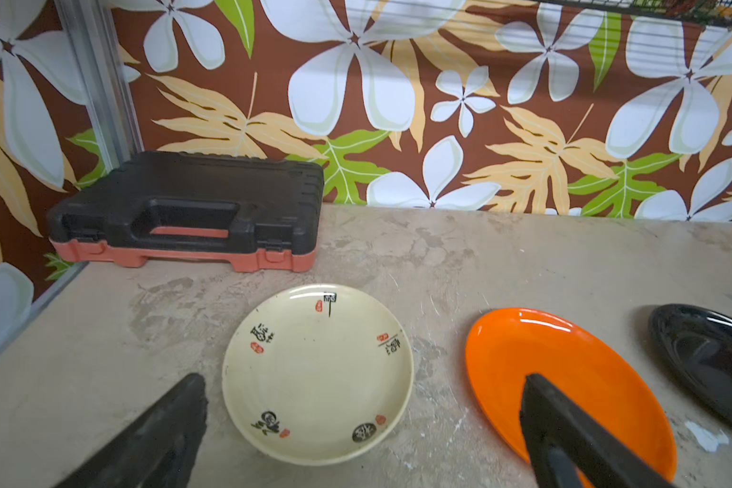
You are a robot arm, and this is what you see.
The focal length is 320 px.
Could you tell me whether the plate at (319, 353) would fit into a gap 22 centimeters wide?
yes
Estimate how far from the lens the plate at (319, 353) is. Use centimetres.
About 28 centimeters from the camera.
